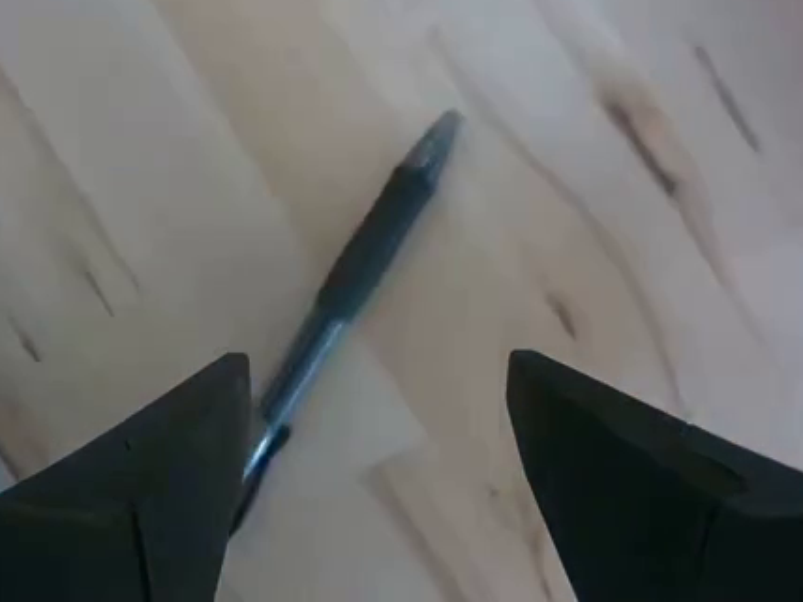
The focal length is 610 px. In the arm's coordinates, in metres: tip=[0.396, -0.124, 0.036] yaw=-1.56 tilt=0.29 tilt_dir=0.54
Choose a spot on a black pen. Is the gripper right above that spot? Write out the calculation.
Black pen: pixel (363, 263)
Where the gripper would land: (390, 320)
Offset right in the picture ≈ -0.007 m
Offset up in the picture ≈ 0.015 m
Picture right, in the arm's axes = (cos(yaw), sin(yaw)) = (cos(-1.56), sin(-1.56)) = (0.011, -1.000)
Picture up, in the arm's axes = (-sin(yaw), cos(yaw)) = (1.000, 0.011)
Move = offset right × picture right + offset up × picture up = -0.007 × (0.011, -1.000) + 0.015 × (1.000, 0.011) = (0.015, 0.007) m
Target = tip + move = (0.396, -0.124) + (0.015, 0.007) = (0.411, -0.117) m
Distance to move = √(0.015² + 0.007²) = 0.017 m
Lined up (within 0.02 m)? 0.017 < 0.02, so yes
